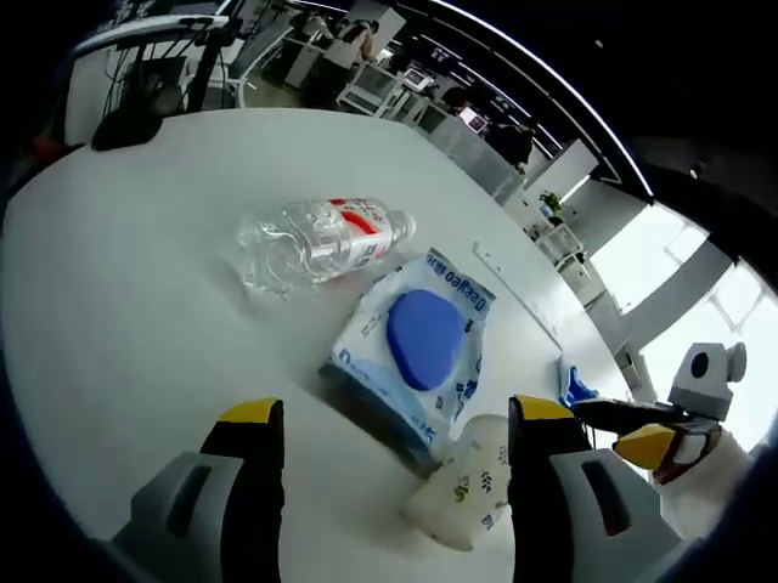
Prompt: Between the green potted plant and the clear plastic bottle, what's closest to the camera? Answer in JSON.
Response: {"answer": "clear plastic bottle"}

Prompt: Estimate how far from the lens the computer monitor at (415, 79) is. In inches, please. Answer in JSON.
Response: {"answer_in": 96.5}

